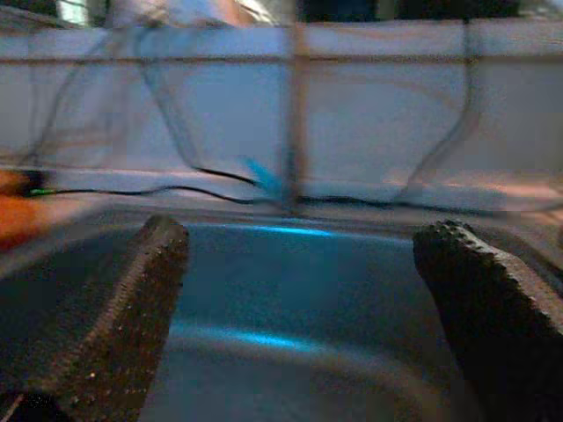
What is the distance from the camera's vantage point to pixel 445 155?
46.8 centimetres

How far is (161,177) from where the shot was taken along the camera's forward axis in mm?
547

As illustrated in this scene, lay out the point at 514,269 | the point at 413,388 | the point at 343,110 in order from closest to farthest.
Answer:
the point at 514,269 → the point at 413,388 → the point at 343,110

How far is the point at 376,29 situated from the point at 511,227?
29.1 centimetres

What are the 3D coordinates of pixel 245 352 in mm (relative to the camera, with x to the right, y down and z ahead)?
(-46, 191, 460)

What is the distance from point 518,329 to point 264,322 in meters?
0.43

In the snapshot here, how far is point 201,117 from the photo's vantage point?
49.6cm

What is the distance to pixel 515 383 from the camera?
6.4 cm

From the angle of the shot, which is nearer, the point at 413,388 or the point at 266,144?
the point at 413,388

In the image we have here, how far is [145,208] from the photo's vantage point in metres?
0.49

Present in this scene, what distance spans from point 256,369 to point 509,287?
42.6 centimetres

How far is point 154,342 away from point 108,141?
54.0 centimetres

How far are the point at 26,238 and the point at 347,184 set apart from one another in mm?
397

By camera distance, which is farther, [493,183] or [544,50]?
[493,183]

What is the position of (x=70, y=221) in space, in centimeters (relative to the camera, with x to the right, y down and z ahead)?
(-26.8, 2.0, 44.7)

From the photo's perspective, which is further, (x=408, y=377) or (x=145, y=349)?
(x=408, y=377)

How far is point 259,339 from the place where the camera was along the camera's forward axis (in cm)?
46.4

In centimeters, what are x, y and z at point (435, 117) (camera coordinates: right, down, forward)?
(19.9, -11.5, 45.2)

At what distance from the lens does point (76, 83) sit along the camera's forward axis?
511mm

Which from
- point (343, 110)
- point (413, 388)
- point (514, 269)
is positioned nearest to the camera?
point (514, 269)

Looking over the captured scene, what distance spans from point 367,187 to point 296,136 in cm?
12.4

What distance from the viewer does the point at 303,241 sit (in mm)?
436

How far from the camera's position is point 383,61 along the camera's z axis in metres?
0.44
